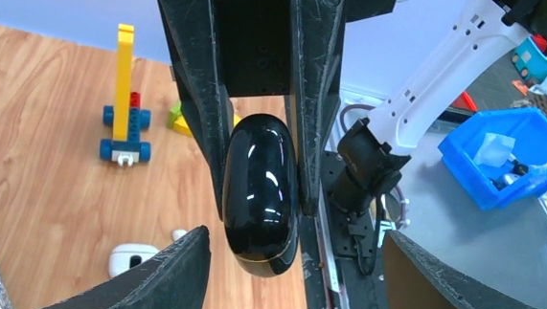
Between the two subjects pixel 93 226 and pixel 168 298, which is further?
pixel 93 226

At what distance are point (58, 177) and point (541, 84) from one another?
3.685 metres

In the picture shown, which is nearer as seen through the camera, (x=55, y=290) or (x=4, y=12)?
(x=55, y=290)

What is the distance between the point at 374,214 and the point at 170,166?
0.315 metres

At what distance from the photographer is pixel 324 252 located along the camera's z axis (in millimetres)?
567

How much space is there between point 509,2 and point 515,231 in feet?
1.562

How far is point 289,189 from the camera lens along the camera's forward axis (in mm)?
131

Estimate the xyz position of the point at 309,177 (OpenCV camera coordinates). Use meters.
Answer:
(0.013, 0.008, 0.146)

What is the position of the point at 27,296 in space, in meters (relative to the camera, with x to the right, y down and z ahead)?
(-0.246, 0.142, 0.417)

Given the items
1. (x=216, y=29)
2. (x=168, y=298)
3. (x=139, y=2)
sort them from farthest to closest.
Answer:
1. (x=139, y=2)
2. (x=216, y=29)
3. (x=168, y=298)

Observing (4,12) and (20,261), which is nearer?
(20,261)

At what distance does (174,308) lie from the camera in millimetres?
105

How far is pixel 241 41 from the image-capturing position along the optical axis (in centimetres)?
18.6

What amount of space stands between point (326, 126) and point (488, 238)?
24.55 inches

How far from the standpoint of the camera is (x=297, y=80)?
0.488 ft

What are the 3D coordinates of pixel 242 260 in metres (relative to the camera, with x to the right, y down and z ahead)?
(-0.009, 0.033, 0.126)

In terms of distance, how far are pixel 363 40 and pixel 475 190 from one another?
348 mm

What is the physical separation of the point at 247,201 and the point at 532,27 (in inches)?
15.93

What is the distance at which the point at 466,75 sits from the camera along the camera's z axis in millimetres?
450

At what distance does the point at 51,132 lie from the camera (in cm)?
56.5

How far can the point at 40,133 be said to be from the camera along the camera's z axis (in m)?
0.558

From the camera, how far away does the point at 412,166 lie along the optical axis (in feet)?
2.464

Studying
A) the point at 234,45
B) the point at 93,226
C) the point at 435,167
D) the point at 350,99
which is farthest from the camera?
the point at 350,99
